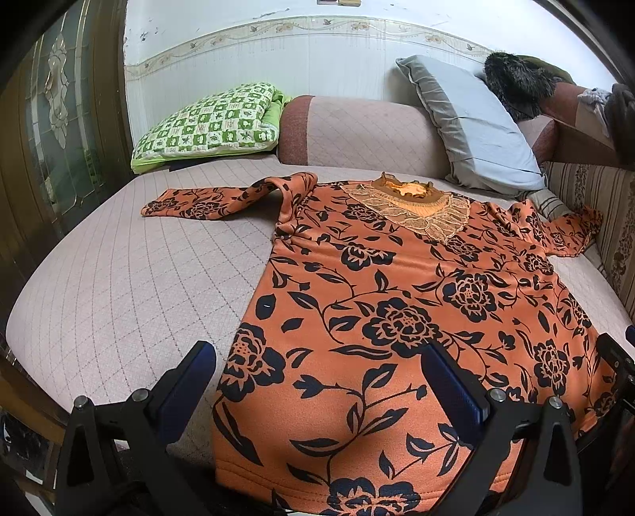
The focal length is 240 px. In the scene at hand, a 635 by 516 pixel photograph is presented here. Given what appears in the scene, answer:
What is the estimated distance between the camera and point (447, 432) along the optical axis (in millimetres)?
134

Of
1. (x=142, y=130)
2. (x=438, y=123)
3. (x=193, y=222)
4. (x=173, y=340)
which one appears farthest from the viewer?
(x=142, y=130)

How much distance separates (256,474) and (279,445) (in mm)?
28

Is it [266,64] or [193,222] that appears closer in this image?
[193,222]

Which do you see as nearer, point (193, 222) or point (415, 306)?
point (415, 306)

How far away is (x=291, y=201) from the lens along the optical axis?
1.057 ft

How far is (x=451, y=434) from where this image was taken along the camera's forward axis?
132 millimetres

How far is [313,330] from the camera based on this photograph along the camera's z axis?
8.33 inches

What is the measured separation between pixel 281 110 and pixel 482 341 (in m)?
0.803

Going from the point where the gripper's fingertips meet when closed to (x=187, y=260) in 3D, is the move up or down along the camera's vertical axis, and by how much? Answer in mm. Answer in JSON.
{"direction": "up", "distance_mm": 48}

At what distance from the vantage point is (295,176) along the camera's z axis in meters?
0.351

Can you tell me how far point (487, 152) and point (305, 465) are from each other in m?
0.704

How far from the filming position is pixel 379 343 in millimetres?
202

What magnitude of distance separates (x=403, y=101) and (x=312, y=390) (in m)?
0.982

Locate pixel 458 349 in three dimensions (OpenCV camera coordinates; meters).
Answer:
(0.129, 0.071, 0.185)

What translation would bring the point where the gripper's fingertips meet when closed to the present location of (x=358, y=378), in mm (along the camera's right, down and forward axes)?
(33, 49, 45)

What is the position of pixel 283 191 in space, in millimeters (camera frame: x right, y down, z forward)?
(-42, -102, 306)

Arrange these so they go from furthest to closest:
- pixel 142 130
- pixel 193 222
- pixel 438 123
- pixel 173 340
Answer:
1. pixel 142 130
2. pixel 438 123
3. pixel 193 222
4. pixel 173 340

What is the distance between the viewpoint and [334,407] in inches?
6.26

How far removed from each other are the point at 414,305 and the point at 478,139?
53.9 centimetres

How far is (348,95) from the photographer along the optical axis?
0.741 m

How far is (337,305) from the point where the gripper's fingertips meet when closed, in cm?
10.5

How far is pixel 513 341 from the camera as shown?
18.3cm

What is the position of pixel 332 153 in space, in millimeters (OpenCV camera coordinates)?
(49, -333, 643)

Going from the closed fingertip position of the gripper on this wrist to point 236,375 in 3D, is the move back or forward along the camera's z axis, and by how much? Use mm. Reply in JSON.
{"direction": "forward", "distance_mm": 45}

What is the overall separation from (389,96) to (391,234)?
2.404ft

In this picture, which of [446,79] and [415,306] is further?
[446,79]
